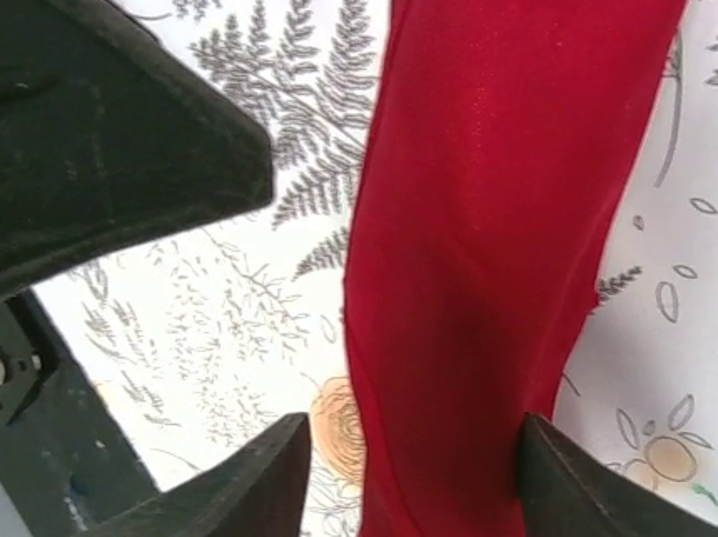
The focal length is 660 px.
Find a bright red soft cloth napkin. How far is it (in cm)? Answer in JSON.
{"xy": [530, 40], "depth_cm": 12.8}
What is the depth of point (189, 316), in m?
0.247
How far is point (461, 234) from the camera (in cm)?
13.6
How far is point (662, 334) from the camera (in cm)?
16.1
